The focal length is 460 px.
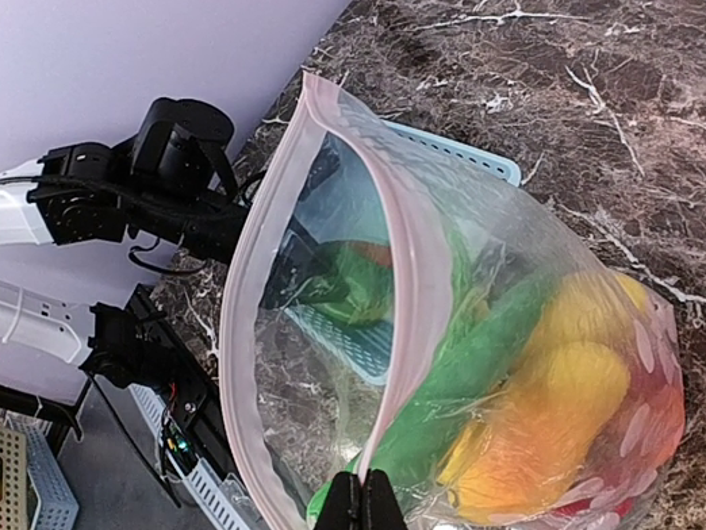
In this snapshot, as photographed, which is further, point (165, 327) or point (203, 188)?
point (165, 327)

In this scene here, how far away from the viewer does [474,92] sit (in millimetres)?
514

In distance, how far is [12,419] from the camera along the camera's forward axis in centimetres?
72.4

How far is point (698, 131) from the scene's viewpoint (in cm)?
34.3

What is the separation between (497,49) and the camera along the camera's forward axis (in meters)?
0.520

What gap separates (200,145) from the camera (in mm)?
329

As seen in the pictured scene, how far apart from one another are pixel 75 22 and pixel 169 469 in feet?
2.089

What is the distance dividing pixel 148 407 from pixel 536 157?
60.7 cm

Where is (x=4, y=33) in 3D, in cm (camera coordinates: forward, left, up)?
(45.5, 48.0, 31.4)

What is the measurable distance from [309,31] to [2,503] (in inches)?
38.67

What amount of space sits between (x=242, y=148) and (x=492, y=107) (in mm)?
426

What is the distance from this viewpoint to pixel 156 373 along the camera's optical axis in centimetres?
56.3

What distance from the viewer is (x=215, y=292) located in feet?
2.061

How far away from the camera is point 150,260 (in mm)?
746

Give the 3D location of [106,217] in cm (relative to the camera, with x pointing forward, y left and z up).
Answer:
(33.7, 19.9, 3.8)

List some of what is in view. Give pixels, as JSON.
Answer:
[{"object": "pinkish zipper strip", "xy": [398, 281]}, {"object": "yellow-orange pepper", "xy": [548, 418]}]

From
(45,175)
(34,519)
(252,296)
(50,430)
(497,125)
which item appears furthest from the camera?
(50,430)
